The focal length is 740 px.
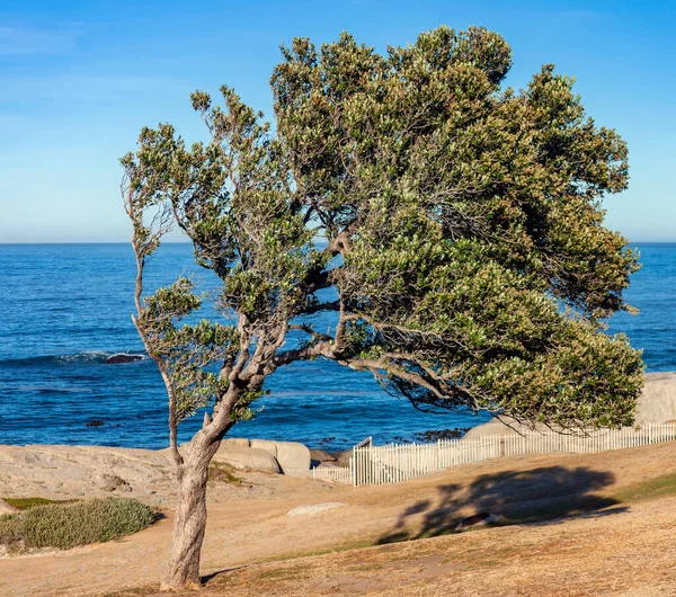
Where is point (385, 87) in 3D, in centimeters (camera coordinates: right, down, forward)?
(114, -502, 1752)

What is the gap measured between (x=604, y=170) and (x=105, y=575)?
1977 centimetres

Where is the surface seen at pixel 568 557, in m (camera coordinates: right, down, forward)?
(5.22, 5.86, 16.72)

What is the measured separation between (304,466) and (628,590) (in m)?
32.8

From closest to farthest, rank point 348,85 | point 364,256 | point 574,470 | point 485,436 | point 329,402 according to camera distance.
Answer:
point 364,256 < point 348,85 < point 574,470 < point 485,436 < point 329,402

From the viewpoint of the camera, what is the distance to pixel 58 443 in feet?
184

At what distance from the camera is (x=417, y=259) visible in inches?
602

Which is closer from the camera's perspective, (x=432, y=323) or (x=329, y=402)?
(x=432, y=323)

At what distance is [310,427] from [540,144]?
157 ft

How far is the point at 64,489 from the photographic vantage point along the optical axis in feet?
117

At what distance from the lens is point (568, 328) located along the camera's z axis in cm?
1641

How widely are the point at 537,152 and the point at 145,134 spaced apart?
963 centimetres

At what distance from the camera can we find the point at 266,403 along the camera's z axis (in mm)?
73188

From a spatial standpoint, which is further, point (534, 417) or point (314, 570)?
point (314, 570)

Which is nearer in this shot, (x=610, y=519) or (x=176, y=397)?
(x=176, y=397)

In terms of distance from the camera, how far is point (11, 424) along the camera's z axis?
61.1 meters

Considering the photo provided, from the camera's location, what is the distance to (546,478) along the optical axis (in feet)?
107

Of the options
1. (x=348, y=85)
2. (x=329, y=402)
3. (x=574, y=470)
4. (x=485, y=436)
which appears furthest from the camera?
(x=329, y=402)

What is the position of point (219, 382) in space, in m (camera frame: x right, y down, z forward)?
(-2.94, 2.07, 18.22)

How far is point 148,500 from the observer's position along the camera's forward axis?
3544cm

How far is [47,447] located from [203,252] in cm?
2691

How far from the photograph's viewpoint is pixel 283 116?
708 inches

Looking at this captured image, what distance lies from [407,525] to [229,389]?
12284 millimetres
